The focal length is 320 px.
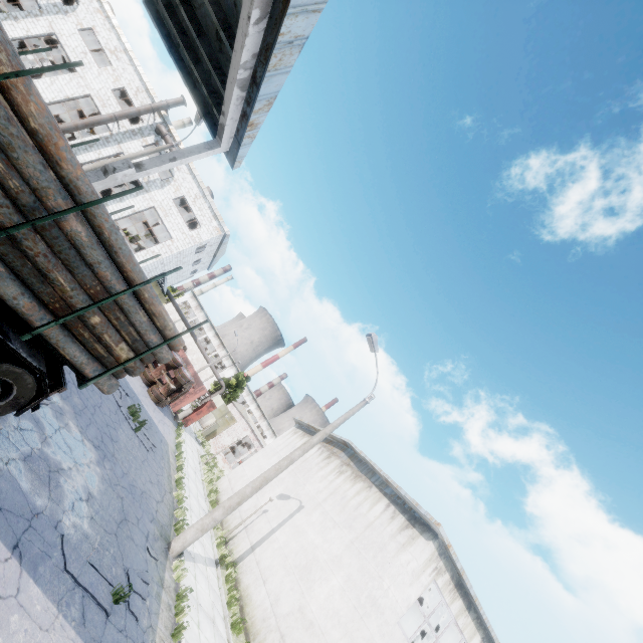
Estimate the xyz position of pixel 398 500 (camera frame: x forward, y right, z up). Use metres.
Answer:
(15.10, 3.61, -8.42)

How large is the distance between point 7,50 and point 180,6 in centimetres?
769

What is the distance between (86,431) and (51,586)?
527 cm

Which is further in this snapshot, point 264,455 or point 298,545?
point 264,455

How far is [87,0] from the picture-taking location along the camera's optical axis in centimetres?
2444

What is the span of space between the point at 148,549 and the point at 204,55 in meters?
13.8

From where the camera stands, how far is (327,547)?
14586mm

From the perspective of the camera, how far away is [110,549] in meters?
7.38

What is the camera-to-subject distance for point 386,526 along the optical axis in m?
14.1

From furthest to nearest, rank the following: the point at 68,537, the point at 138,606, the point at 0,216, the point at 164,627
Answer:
the point at 164,627 > the point at 138,606 > the point at 68,537 > the point at 0,216

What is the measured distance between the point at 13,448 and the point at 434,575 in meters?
14.3

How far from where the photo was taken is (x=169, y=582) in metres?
9.20

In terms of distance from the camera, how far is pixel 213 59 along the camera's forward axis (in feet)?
29.3

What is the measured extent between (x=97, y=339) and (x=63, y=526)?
3.93 m

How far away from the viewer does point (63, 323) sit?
5.45m

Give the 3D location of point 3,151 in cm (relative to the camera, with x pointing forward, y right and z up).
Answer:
(383, -379, 203)

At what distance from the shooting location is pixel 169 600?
8609 millimetres

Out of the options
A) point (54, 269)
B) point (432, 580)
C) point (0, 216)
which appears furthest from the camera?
point (432, 580)

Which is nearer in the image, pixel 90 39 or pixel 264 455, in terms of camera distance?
pixel 264 455

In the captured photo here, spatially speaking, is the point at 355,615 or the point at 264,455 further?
the point at 264,455

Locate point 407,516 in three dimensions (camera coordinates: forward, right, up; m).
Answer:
(14.07, 3.76, -8.55)

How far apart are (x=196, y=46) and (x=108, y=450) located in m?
12.7

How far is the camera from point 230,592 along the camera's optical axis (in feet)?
43.9
